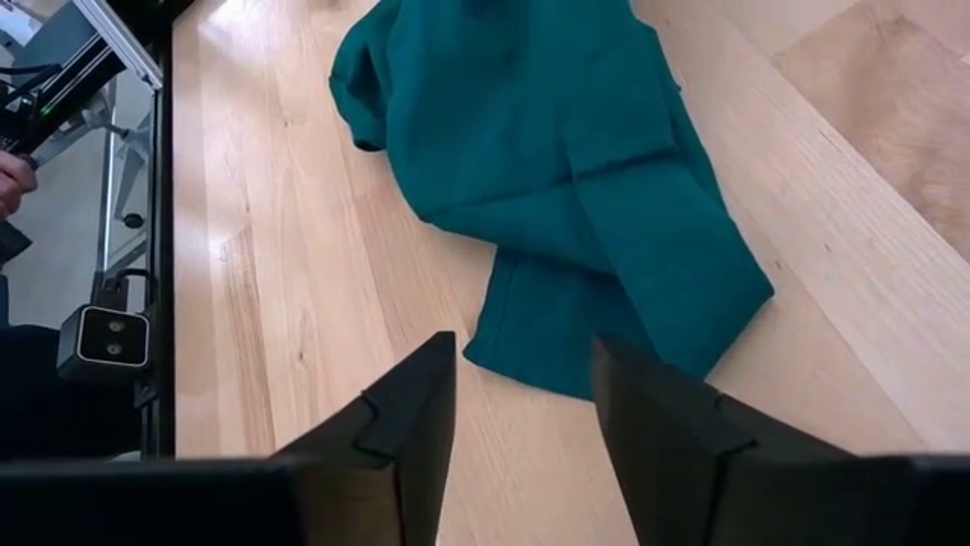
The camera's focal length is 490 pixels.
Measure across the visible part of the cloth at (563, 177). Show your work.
Physical size ≈ 12.5 cm
Endpoints: (448, 230), (688, 121)
Size in the image = √((688 − 448)² + (230 − 121)²) = 264 px
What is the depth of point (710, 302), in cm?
20.0
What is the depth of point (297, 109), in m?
0.40
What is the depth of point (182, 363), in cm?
36.2
